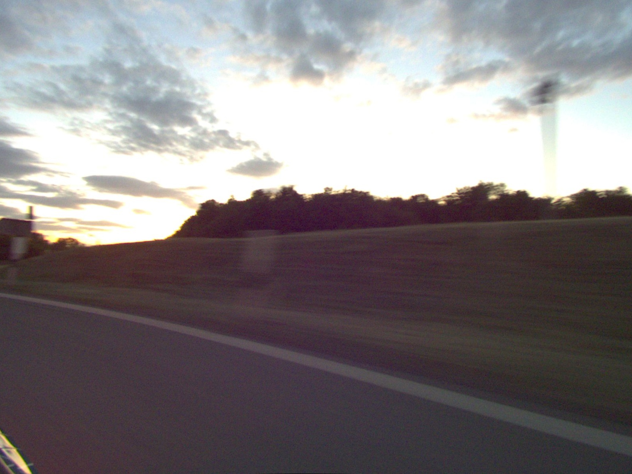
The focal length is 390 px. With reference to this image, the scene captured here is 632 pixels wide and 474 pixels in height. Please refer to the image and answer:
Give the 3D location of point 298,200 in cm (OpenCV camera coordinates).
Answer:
(-356, -690, 7741)

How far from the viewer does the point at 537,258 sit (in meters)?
8.65

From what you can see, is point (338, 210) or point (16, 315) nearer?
point (16, 315)

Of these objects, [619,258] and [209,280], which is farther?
[209,280]

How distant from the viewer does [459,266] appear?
921 centimetres

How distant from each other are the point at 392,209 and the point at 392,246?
64883mm

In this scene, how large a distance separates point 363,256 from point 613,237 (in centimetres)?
552

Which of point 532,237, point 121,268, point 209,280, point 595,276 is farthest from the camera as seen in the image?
point 121,268

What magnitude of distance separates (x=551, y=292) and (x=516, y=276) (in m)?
0.95

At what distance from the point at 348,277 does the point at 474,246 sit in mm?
3210

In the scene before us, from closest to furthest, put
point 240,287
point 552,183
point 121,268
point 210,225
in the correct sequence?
point 240,287 → point 121,268 → point 552,183 → point 210,225

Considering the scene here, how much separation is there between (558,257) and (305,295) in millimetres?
5531

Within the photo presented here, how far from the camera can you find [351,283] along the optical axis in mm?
9370

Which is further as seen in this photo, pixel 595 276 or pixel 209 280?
pixel 209 280

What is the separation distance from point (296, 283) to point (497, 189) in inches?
3147

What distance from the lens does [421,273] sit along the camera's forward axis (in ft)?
30.3

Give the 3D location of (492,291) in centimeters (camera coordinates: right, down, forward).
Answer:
(343, 102, 775)

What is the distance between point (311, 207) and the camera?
247ft

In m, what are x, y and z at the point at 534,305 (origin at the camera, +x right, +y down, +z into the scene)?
(3.81, 1.16, 6.99)

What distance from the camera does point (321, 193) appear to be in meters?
78.7

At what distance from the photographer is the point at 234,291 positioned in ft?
34.1

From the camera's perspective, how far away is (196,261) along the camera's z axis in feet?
44.0

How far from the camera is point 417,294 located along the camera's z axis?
27.3 feet
